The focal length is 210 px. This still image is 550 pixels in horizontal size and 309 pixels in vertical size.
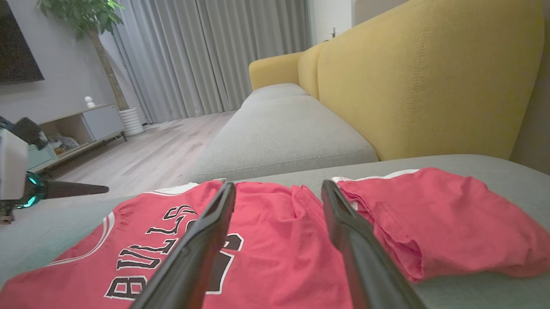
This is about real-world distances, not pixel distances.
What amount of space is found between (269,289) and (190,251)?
150 mm

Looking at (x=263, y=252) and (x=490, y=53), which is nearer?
(x=263, y=252)

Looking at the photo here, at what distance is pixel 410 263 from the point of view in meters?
0.174

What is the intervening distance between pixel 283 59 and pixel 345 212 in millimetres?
2784

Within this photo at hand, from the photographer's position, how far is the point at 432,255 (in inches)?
6.31

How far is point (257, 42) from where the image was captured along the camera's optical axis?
10.468 feet

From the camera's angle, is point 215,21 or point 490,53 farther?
point 215,21

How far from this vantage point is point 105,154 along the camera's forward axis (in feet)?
7.486

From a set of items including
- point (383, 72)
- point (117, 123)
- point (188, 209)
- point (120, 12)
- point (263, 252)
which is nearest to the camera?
point (263, 252)

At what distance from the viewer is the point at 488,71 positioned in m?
0.417

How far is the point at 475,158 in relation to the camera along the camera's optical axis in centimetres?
39.3

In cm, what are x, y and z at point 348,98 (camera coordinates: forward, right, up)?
(83.3, 28.9, 29.1)

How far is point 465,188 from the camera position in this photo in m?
0.234

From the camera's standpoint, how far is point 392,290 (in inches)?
2.22

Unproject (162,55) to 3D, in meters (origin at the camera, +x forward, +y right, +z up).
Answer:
(3.227, -1.747, 1.816)

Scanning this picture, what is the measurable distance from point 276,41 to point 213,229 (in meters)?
3.700

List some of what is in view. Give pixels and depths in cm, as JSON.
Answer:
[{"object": "jersey", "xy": [267, 257], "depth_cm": 22.8}, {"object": "yellow backrest", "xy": [429, 77], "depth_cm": 43.6}]

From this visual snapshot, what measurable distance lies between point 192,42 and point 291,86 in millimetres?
2044
